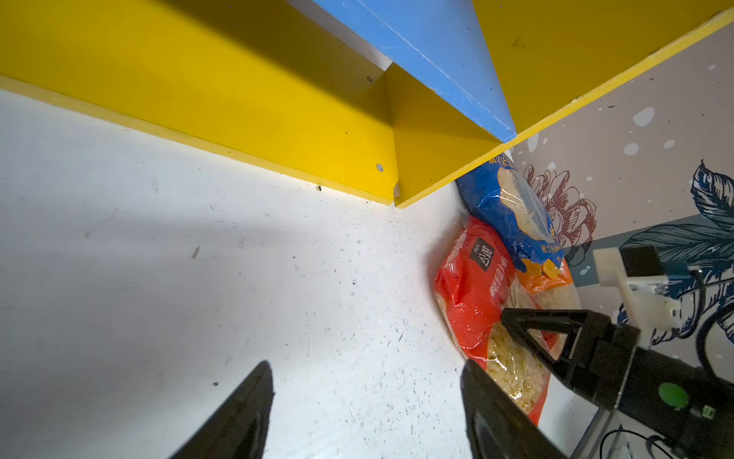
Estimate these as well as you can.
* **the blue pasta bag at (500,199) lateral side relative to the gripper:** Right
* **fingers to the blue pasta bag at (500,199) forward along the gripper's axis:** 0.287 m
